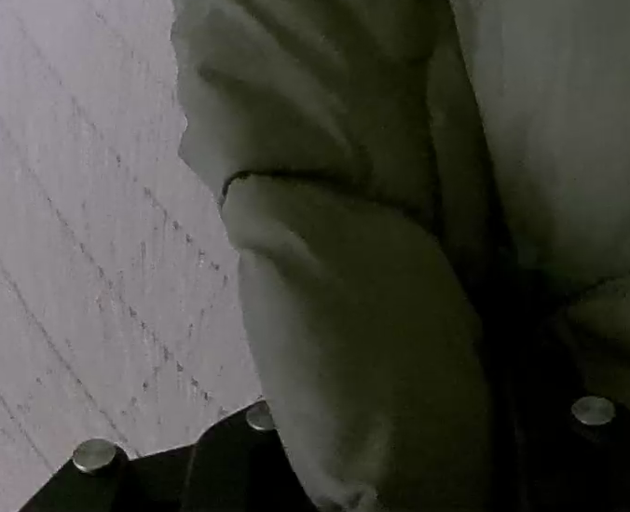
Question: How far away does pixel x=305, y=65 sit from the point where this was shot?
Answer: The camera is 9.5 cm from pixel x=305, y=65.

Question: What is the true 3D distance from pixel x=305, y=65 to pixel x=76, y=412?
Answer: About 16.7 cm.

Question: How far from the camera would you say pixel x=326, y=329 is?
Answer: I'd estimate 7.5 cm.

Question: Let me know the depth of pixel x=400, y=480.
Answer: The camera is 6.8 cm from pixel x=400, y=480.

